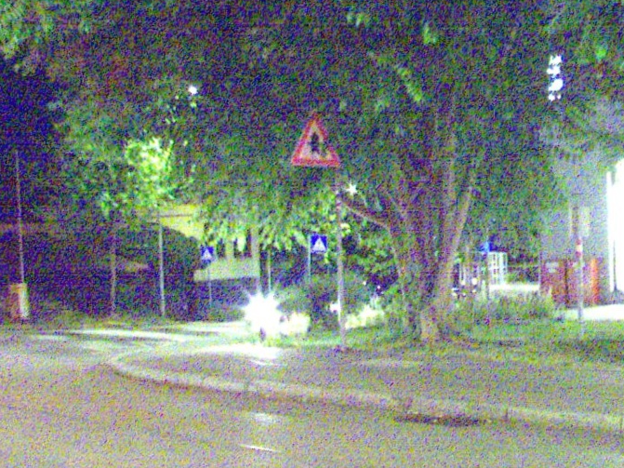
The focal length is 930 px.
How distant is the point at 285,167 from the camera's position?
558 inches

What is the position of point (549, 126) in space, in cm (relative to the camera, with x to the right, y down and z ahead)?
(276, -122, 1067)

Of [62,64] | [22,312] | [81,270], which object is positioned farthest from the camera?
[81,270]

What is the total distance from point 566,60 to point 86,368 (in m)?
8.10

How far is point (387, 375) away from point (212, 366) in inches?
114

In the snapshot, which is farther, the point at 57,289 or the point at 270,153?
the point at 57,289

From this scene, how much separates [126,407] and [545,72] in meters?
5.74

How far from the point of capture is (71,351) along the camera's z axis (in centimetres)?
1829

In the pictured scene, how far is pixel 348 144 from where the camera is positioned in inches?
507

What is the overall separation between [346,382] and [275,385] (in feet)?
2.59

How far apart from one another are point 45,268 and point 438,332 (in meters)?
32.8

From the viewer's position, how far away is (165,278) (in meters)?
39.4

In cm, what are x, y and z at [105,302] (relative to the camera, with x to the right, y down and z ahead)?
(-843, 276, 3844)

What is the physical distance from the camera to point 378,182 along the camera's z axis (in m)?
13.8

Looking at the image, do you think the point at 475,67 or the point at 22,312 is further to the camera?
the point at 22,312

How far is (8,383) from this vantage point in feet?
40.4

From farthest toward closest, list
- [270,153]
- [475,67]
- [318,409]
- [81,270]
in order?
[81,270], [270,153], [475,67], [318,409]

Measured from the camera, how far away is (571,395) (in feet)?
28.4

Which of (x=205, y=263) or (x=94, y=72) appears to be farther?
(x=205, y=263)

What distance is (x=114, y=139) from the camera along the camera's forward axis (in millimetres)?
14305

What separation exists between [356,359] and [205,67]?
424 centimetres

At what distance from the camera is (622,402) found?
26.9 ft

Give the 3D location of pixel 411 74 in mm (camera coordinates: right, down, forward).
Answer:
(1008, -1542, 9306)
